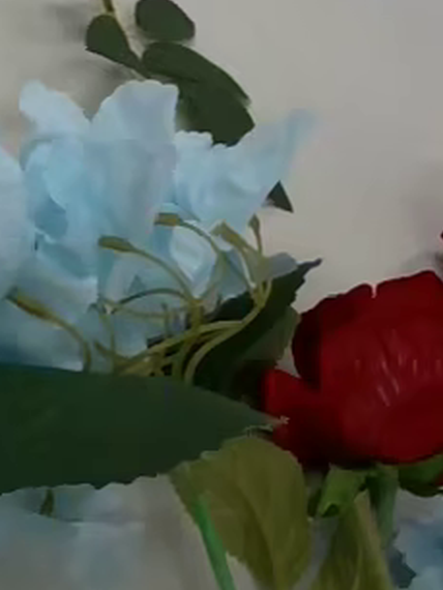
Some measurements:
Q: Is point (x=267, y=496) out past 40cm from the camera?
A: no
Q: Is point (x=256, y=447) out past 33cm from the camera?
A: no
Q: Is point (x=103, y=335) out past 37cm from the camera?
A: no
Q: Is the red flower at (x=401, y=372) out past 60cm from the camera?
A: no
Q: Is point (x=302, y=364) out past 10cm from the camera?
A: yes
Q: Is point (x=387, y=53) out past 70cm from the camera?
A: no
